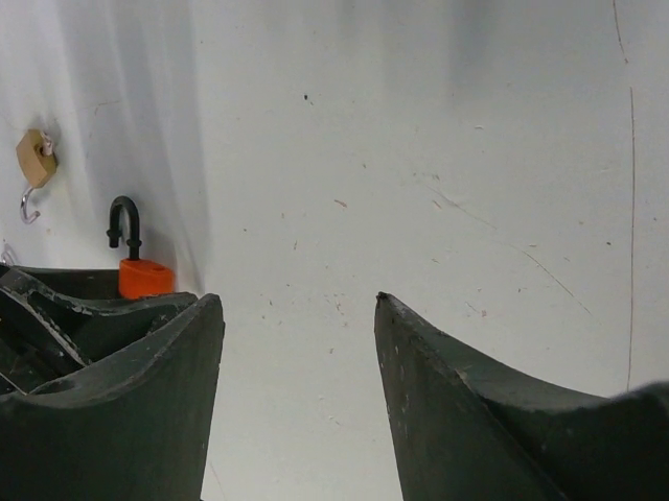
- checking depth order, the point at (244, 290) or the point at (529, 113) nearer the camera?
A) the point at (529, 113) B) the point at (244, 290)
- A
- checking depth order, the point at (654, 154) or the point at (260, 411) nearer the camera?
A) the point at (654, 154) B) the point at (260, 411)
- A
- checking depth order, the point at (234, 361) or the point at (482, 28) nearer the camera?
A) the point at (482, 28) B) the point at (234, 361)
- A
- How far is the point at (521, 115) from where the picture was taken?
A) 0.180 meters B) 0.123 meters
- A
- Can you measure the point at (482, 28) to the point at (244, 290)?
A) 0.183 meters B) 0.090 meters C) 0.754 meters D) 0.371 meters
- A
